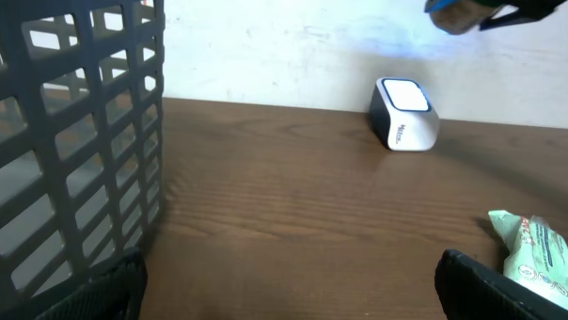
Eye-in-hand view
[INFO] the spot at pixel (525,232) z distance from camera: 0.297 m
[INFO] the spot at pixel (542,187) camera range: 0.450 m
[INFO] Euclidean distance the spot at pixel (433,20) to the spot at pixel (497,79): 0.339 m
[INFO] the spot at pixel (445,145) distance from the spot at pixel (542,187): 0.150 m
[INFO] line length the spot at pixel (443,177) to the spot at pixel (469,43): 0.287 m
[INFO] the spot at pixel (443,177) vs the spot at pixel (469,43) farther: The spot at pixel (469,43)
[INFO] depth at the spot at pixel (497,79): 0.593 m
